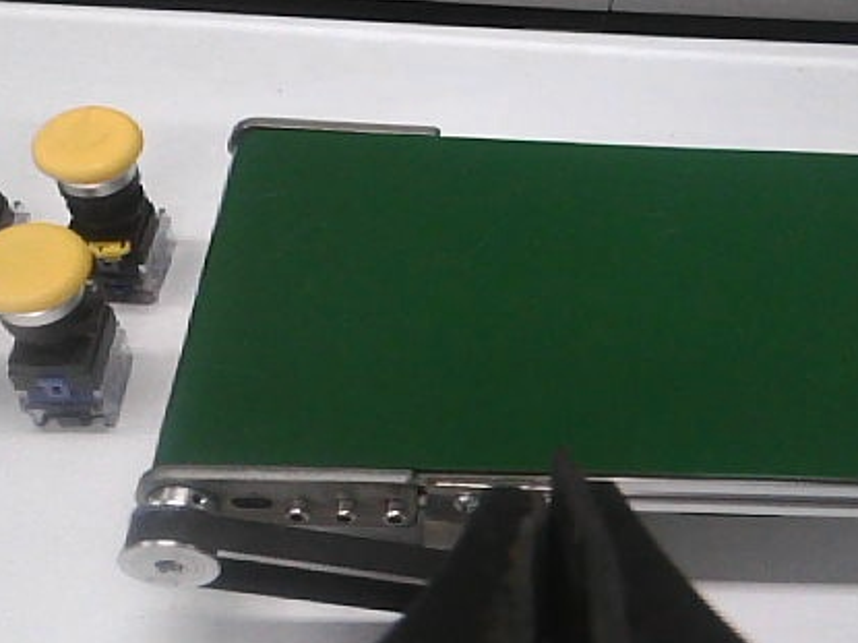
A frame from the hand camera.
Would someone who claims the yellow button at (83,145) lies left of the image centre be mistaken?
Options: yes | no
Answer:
no
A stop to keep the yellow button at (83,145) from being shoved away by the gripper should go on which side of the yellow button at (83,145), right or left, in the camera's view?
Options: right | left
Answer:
left
